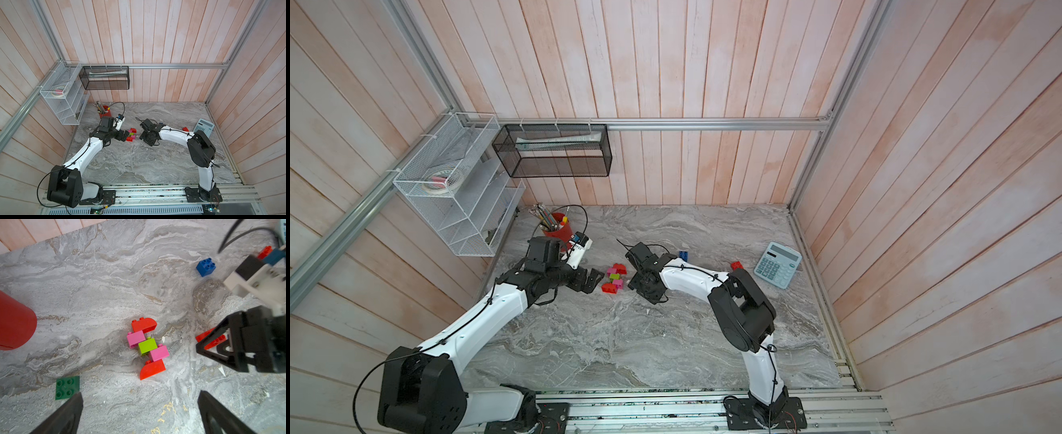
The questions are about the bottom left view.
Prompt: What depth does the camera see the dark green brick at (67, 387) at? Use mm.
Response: 196 mm

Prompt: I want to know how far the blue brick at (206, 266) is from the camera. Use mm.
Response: 304 mm

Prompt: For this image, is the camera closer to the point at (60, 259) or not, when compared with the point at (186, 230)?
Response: yep

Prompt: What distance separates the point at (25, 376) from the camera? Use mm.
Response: 215 mm

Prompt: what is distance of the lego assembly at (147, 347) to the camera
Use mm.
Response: 219 mm

